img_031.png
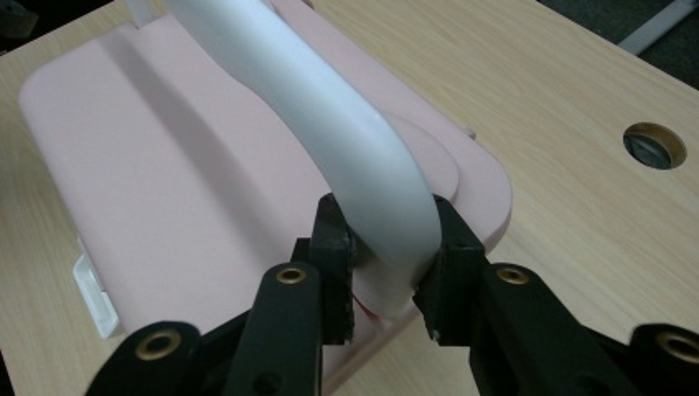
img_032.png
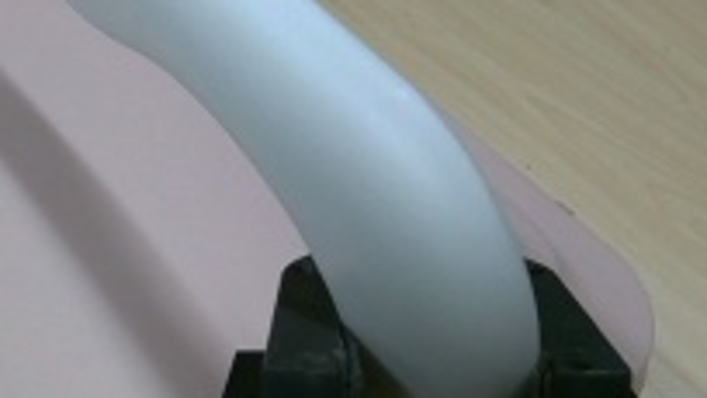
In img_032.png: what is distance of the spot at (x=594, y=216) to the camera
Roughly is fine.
13 inches.
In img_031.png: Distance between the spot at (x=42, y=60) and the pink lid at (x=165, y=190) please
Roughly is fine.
16 inches.
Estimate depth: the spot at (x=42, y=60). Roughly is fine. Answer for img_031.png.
16 inches.
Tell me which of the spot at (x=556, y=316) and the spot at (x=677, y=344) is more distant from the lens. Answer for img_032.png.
The spot at (x=677, y=344).
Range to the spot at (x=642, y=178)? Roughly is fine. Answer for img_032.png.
14 inches.
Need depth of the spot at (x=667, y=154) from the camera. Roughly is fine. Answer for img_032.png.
14 inches.
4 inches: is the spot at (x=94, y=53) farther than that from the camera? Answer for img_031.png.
Yes.
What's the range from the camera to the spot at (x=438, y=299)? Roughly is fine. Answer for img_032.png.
3 inches.
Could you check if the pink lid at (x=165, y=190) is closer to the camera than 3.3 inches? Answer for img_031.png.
No.
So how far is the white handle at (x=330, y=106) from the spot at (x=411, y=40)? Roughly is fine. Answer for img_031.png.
14 inches.
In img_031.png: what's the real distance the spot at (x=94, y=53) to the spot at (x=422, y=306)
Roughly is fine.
8 inches.
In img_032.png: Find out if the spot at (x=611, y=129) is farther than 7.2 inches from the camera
Yes.
